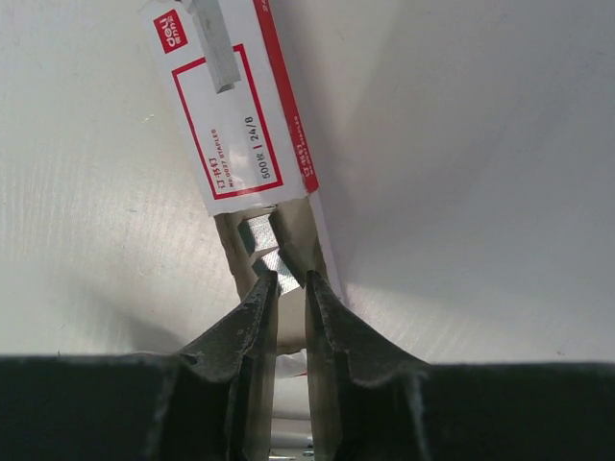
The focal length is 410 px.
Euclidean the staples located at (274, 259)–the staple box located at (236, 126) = 2 in
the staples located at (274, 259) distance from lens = 6 in
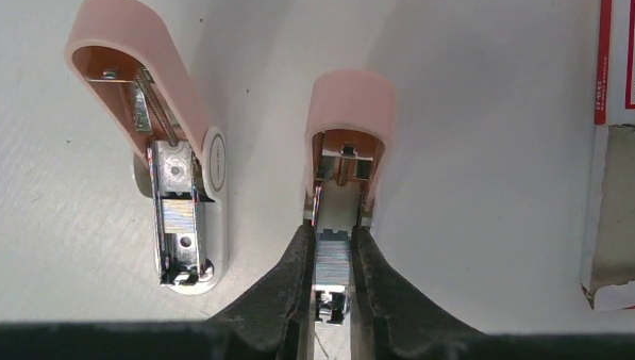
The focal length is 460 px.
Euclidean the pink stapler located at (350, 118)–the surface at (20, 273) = 6 in
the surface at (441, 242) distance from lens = 7 in
